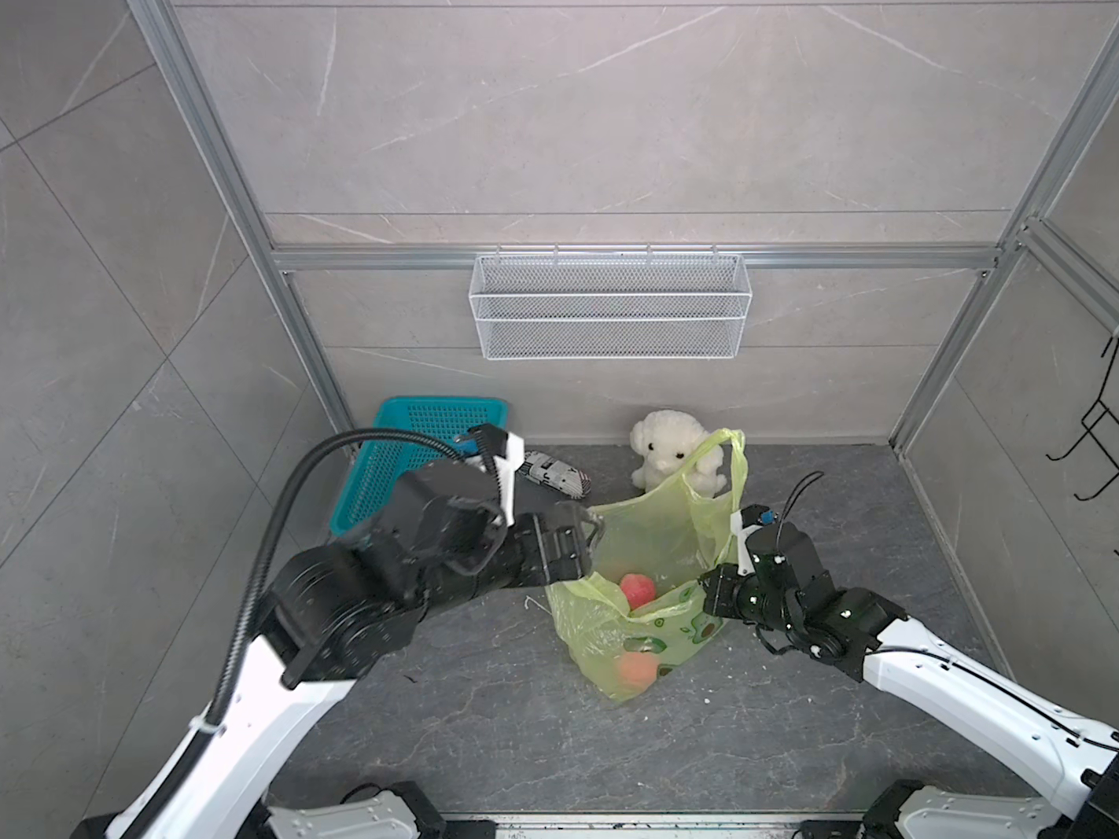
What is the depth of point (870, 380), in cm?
113.8
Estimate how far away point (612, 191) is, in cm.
86.9
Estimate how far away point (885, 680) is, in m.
0.537
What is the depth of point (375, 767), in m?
0.828
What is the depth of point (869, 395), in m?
1.172
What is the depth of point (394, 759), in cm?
83.4
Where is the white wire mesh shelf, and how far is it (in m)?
(701, 312), 0.900 m
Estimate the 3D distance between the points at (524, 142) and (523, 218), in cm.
11.2
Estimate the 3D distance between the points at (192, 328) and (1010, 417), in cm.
127.5
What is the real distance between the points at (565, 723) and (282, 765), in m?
0.517
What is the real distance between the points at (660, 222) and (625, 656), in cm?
66.5
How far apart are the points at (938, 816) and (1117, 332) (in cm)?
63.0
